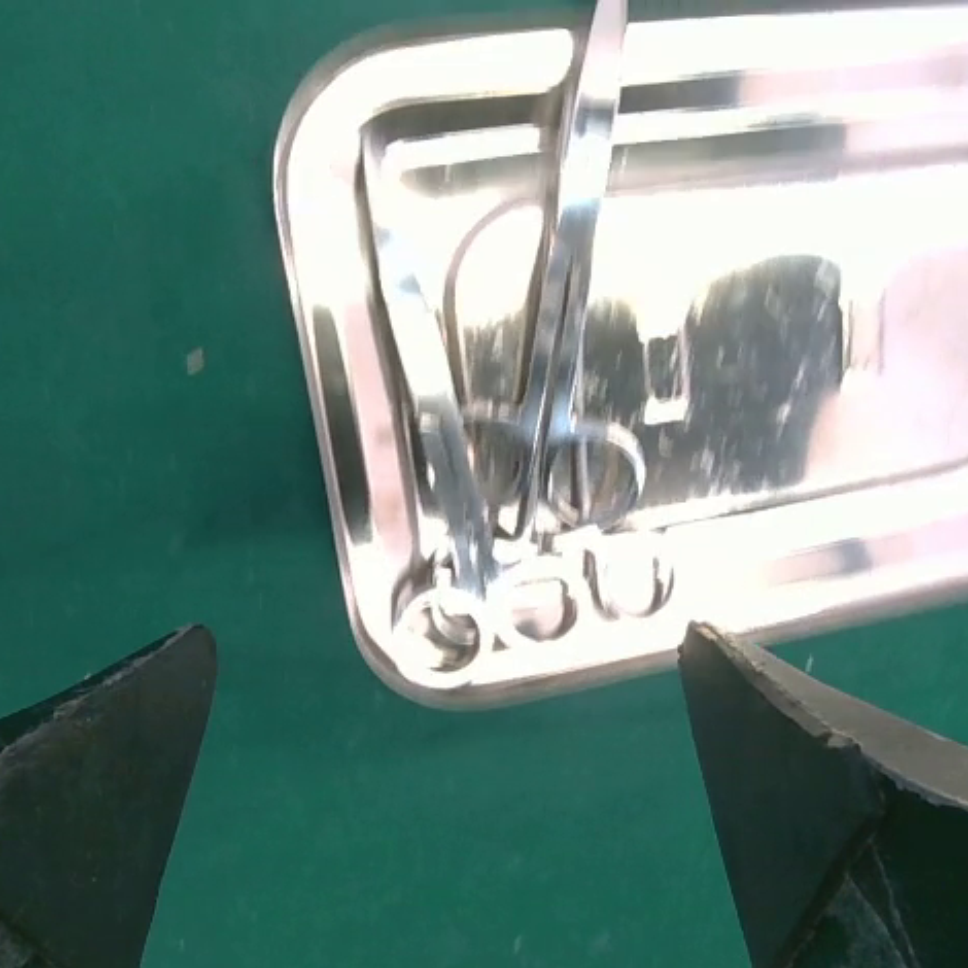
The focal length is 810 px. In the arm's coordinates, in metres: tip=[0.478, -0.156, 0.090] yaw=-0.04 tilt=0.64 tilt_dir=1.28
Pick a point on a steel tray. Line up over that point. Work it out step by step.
Steel tray: pixel (861, 330)
Spot straight below the gripper: (412, 537)
Offset right in the image ≈ 0.127 m
Offset up in the image ≈ 0.054 m
Image right, in the arm's axes = (cos(yaw), sin(yaw)) = (cos(-0.04), sin(-0.04)) = (0.999, -0.040)
Image up, in the arm's axes = (-sin(yaw), cos(yaw)) = (0.040, 0.999)
Move = offset right × image right + offset up × image up = 0.127 × (0.999, -0.040) + 0.054 × (0.040, 0.999) = (0.129, 0.049) m
Goal = tip + move = (0.478, -0.156) + (0.129, 0.049) = (0.607, -0.107) m
Length of the move = √(0.129² + 0.049²) = 0.138 m
Lined up already (within 0.02 m)? 0.138 ≥ 0.02, so no
